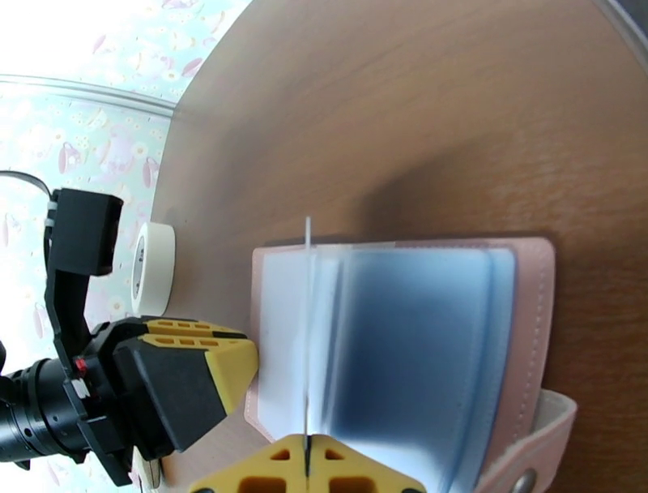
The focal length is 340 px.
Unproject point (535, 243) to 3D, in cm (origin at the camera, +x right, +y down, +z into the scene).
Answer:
(6.0, -0.7, 7.9)

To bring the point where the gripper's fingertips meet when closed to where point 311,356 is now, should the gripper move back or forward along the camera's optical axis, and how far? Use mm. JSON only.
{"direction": "forward", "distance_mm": 53}

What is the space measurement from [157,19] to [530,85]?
550 millimetres

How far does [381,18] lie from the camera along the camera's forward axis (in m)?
0.14

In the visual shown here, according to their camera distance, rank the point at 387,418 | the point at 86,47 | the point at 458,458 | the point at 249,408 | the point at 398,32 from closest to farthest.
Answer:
the point at 458,458
the point at 387,418
the point at 398,32
the point at 249,408
the point at 86,47

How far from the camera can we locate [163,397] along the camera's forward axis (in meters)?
0.14

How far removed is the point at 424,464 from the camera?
9.2 centimetres

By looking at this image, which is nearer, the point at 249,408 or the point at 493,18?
the point at 493,18

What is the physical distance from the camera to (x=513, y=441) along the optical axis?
0.248 ft

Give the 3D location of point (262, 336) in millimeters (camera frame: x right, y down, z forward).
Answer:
(-30, 35, 179)

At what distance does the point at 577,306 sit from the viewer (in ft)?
0.23

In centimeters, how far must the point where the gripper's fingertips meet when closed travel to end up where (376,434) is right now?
2.8

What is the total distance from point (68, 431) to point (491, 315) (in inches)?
7.73

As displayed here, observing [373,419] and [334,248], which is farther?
[334,248]

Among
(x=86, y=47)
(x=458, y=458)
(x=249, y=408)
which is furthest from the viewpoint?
(x=86, y=47)

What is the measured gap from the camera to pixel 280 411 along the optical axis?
15.7 cm

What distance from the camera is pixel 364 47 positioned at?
151 millimetres

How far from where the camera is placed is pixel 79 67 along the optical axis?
16.86 inches

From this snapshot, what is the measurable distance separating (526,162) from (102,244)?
0.572 ft

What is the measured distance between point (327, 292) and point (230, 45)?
0.38 meters

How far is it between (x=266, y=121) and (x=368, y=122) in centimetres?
10.8

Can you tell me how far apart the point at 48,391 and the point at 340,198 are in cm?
17.9

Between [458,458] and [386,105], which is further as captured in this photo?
[386,105]

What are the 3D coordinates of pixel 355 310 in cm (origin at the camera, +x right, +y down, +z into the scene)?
(1.4, 1.5, 12.6)

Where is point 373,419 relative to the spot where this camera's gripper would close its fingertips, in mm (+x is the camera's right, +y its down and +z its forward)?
(17, 4, 22)

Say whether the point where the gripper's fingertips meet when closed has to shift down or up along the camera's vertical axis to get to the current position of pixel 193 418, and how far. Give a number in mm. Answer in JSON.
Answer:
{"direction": "down", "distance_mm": 23}

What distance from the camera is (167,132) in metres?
0.63
